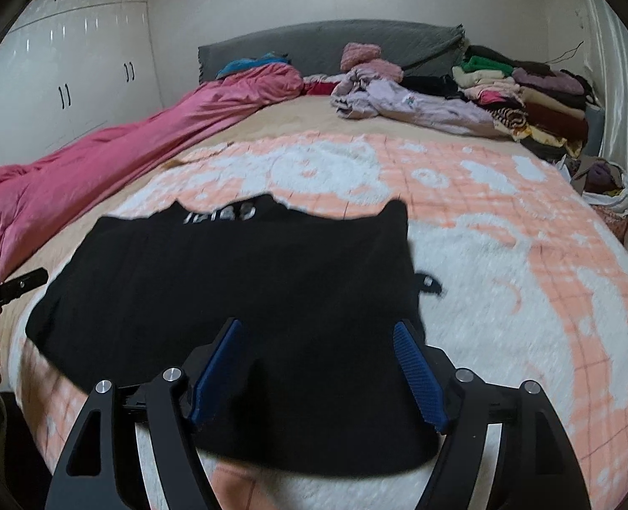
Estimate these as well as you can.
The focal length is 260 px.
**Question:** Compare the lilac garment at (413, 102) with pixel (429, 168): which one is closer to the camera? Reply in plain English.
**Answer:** The lilac garment at (413, 102) and pixel (429, 168) differ in depth, and the closer of them is pixel (429, 168).

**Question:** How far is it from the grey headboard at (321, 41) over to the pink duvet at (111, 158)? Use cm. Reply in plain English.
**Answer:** Between the grey headboard at (321, 41) and the pink duvet at (111, 158), the distance is 170.4 centimeters.

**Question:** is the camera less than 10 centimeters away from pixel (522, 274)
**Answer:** No.

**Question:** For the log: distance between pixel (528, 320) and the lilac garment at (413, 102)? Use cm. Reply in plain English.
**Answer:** In the real scene, pixel (528, 320) and the lilac garment at (413, 102) are separated by 86.5 centimeters, point to point.

